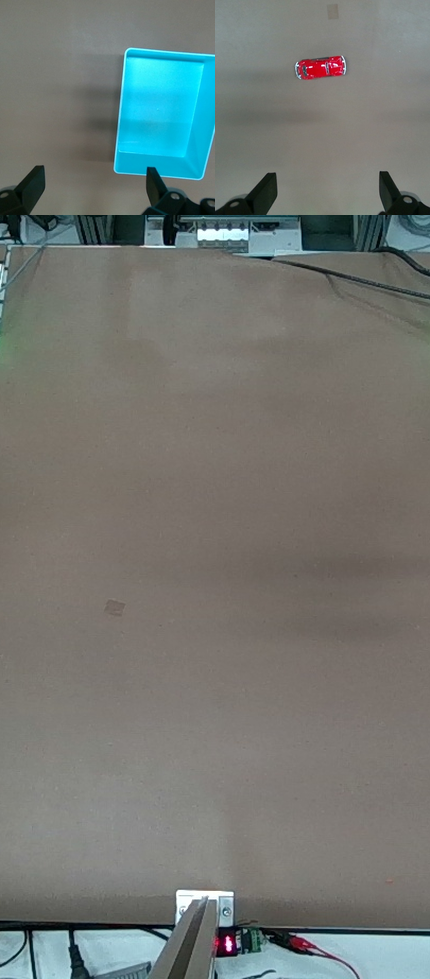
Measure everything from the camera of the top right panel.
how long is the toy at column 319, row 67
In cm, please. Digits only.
12.1
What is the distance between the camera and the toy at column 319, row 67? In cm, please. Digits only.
39.5
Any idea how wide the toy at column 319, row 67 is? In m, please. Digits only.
0.042
